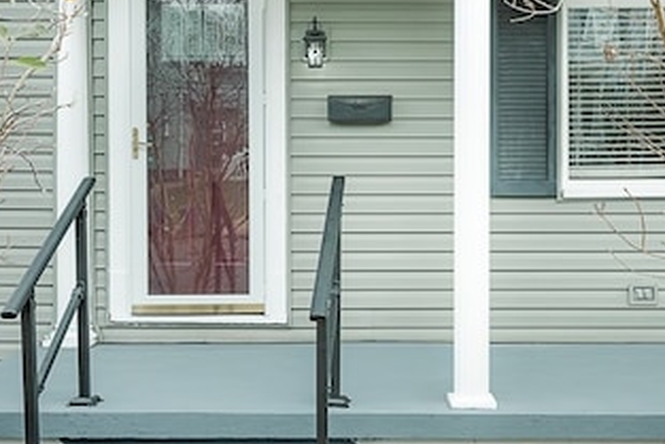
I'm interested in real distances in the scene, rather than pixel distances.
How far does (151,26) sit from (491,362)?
2.60m

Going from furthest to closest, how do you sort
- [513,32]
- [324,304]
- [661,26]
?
[513,32] → [324,304] → [661,26]

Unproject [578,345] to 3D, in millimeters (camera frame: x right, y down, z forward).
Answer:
(1391, 694, 5583)

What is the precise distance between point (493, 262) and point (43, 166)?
263 cm

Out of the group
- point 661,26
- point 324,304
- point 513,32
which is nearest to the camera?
point 661,26

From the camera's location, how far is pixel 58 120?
5567 millimetres

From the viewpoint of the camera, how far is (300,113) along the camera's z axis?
222 inches

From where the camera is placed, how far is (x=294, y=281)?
5693mm

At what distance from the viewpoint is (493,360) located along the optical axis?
5.14 metres

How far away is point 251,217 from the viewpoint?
5.60 metres

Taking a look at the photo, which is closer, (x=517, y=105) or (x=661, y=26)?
(x=661, y=26)

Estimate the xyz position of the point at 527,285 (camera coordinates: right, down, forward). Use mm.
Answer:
(1110, 361, 5624)

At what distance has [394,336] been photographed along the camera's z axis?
5669 millimetres

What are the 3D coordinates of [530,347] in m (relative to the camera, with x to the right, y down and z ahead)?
(1.11, 0.70, 5.55)

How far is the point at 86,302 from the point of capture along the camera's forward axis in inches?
167

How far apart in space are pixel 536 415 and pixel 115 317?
266 centimetres

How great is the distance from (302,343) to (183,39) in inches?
71.6

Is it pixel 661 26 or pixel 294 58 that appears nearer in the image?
pixel 661 26

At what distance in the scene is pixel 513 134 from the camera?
18.2 feet

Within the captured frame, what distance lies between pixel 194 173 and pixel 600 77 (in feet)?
7.69

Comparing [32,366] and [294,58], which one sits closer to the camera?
[32,366]

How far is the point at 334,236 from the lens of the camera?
385 cm

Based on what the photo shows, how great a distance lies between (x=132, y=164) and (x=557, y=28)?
248 cm
